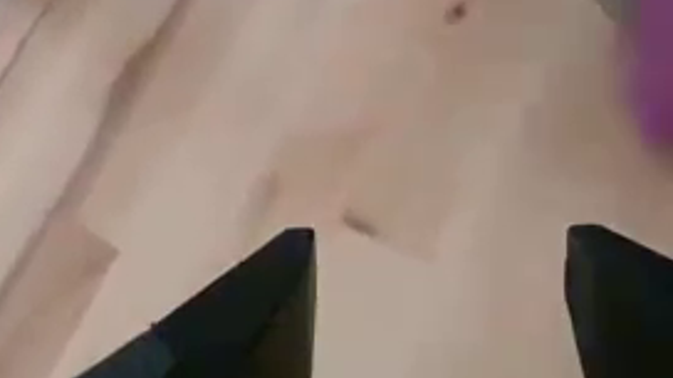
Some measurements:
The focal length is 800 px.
Prompt: Less than 76 cm between the lens and the spot at pixel <35, 102>?
Response: yes

Prompt: Distance of the spot at pixel <16, 13> from the lens? Tell me briefly.
Response: Close to 43.4 cm.

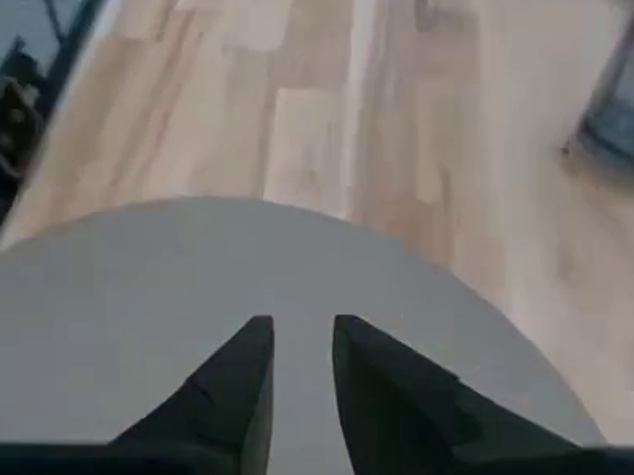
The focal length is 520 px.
Prompt: Less than 20 cm between the lens and the spot at pixel <36, 230>?
Response: no

Prompt: Distance of the spot at pixel <583, 257> from the lens? Tell me briefly.
Response: Close to 28.5 cm.

